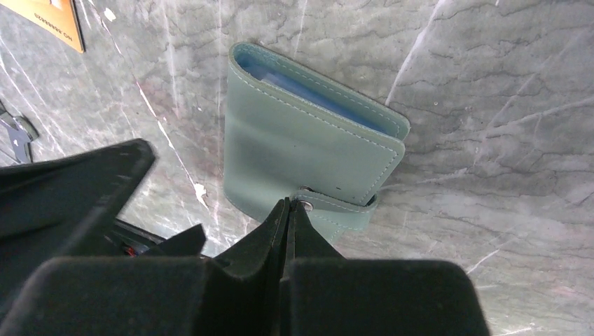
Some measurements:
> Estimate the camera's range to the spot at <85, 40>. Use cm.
17.1
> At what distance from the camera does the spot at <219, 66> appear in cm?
13.9
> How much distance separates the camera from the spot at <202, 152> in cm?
19.7
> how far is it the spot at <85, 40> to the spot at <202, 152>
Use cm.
9.0
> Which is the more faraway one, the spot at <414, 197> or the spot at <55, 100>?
spot at <55, 100>
